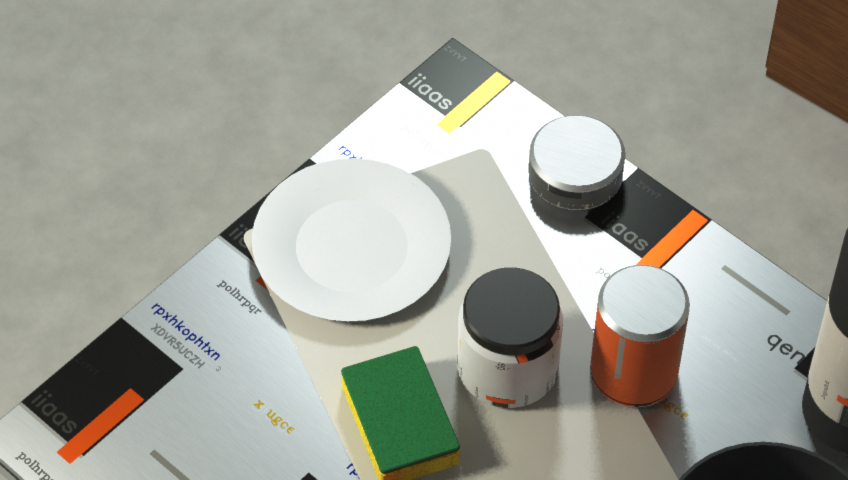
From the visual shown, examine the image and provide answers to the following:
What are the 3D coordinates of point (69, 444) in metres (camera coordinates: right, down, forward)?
(-0.292, 0.168, 1.917)

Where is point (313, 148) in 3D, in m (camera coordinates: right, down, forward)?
(-0.153, -0.127, 3.217)

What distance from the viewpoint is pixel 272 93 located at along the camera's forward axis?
10.737 ft

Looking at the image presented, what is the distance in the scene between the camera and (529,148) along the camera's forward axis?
205.4cm

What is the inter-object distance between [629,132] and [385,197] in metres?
1.230

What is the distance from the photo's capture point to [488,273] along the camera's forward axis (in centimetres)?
190.0

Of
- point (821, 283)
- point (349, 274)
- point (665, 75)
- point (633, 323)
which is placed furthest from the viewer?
point (665, 75)

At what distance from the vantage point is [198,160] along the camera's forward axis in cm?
320.5

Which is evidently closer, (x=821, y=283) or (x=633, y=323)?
(x=633, y=323)

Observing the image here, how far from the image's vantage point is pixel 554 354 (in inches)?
74.74

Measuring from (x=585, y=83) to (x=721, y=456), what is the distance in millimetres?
1526

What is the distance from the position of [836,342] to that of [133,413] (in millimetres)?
579

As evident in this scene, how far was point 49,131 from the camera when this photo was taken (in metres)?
3.233

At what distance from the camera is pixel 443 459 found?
1.887m

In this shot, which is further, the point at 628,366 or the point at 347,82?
the point at 347,82

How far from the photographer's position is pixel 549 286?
1.892 meters

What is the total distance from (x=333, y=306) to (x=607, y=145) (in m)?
0.286
